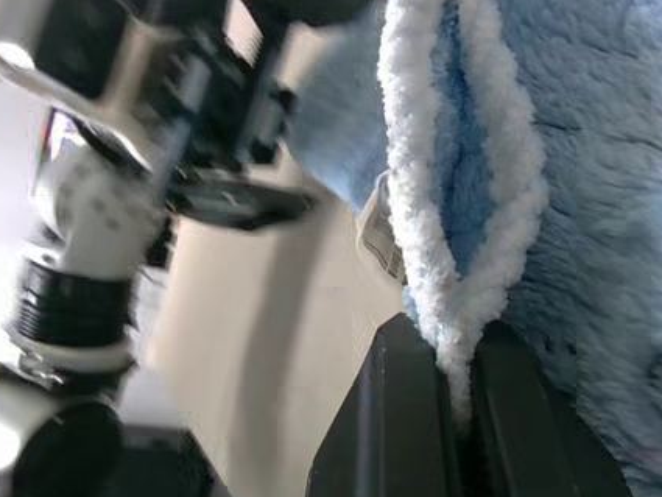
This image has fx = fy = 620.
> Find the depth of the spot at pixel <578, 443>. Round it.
~6 cm.
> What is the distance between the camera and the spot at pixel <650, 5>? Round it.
~8 cm.
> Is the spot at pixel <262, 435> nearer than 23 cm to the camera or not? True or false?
False.
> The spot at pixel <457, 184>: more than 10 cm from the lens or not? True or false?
False.
